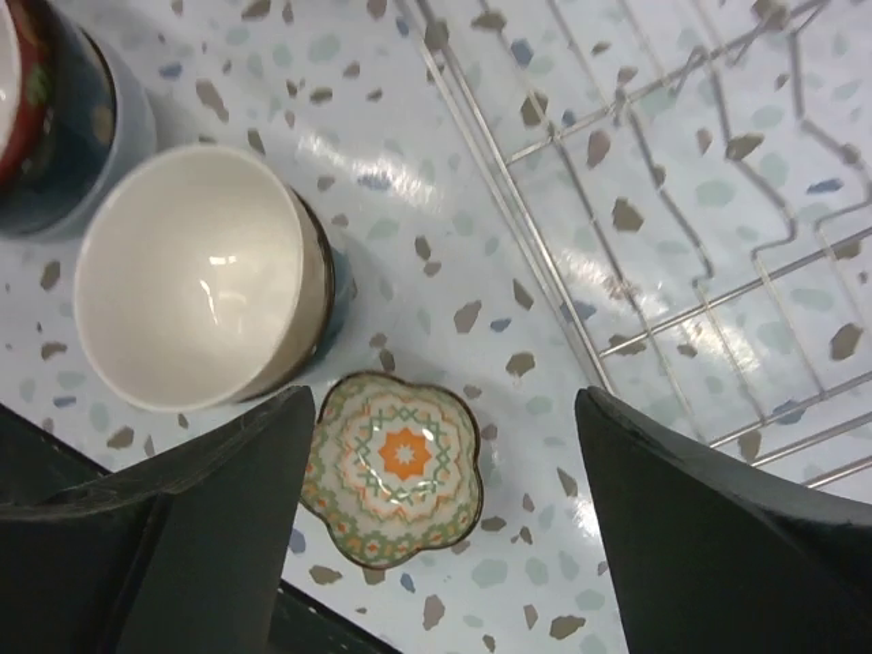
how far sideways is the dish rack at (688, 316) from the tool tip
right 13.0 cm
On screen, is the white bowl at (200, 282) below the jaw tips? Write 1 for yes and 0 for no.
0
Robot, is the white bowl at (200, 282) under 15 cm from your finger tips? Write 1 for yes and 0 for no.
0
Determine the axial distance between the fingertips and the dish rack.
about 10.7 cm
